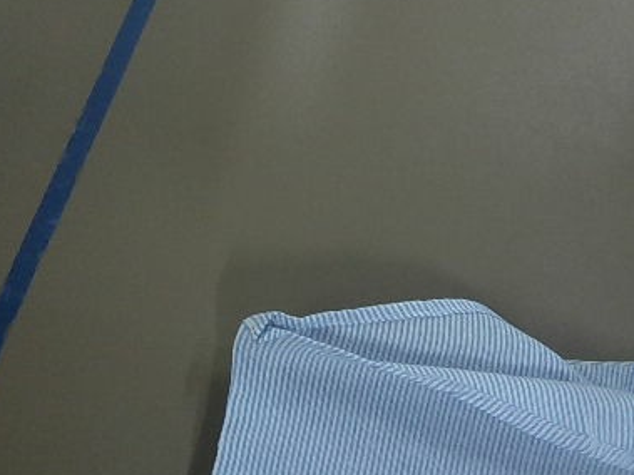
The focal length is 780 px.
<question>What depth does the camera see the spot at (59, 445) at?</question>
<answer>The camera is 31.8 centimeters from the spot at (59, 445).</answer>
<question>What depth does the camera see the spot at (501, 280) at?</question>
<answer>The camera is 36.7 centimeters from the spot at (501, 280).</answer>
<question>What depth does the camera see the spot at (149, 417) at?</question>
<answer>The camera is 32.6 centimeters from the spot at (149, 417).</answer>
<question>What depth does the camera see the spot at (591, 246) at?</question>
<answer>The camera is 37.8 centimeters from the spot at (591, 246).</answer>
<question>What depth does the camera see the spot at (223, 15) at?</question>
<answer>The camera is 37.0 centimeters from the spot at (223, 15).</answer>
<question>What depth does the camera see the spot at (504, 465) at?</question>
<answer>The camera is 34.9 centimeters from the spot at (504, 465).</answer>
